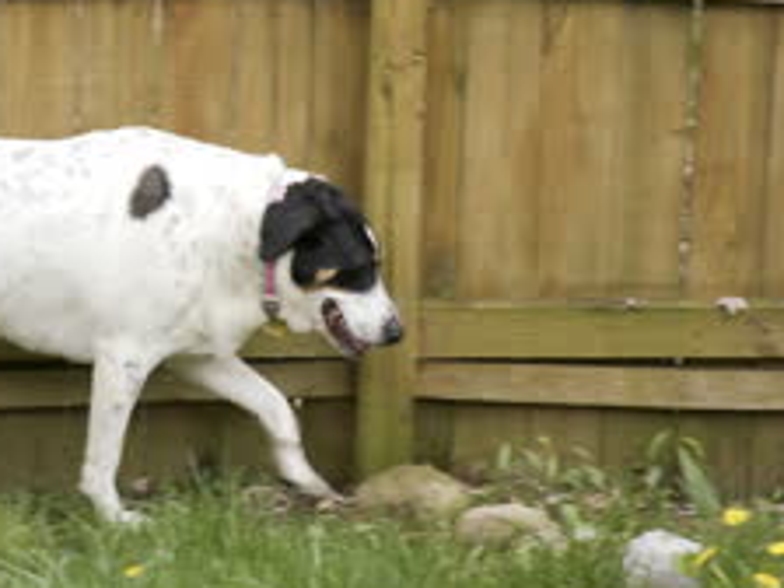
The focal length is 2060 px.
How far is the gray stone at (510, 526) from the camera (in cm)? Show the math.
Edges: (454, 522), (561, 528)
Physical span ≈ 25.9 cm
Span in pixels = √((561 - 454)² + (528 - 522)²) = 107 px
Distance from the camera = focal length · physical span / span in pixels = 2060 · 25.9 / 107 = 498.6 cm
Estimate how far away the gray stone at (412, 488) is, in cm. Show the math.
Edges: (359, 482), (473, 501)
Physical span ≈ 30.8 cm
Span in pixels = √((473 - 359)² + (501 - 482)²) = 116 px
Distance from the camera = focal length · physical span / span in pixels = 2060 · 30.8 / 116 = 547.0 cm
